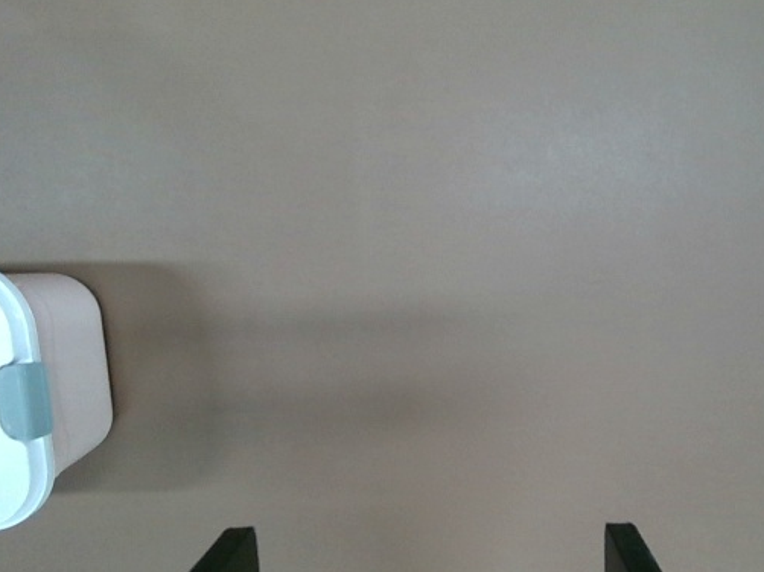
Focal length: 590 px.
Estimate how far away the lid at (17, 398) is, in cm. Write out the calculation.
Real size: about 20.4 cm
Endpoints: (17, 289), (17, 522)
Apparent size = 522 - 289 = 233 px
Depth = focal length * real size / apparent size = 590 * 20.4 / 233 = 51.7 cm
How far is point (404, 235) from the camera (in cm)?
61.0
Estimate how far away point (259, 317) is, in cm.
62.8
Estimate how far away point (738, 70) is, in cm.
57.5
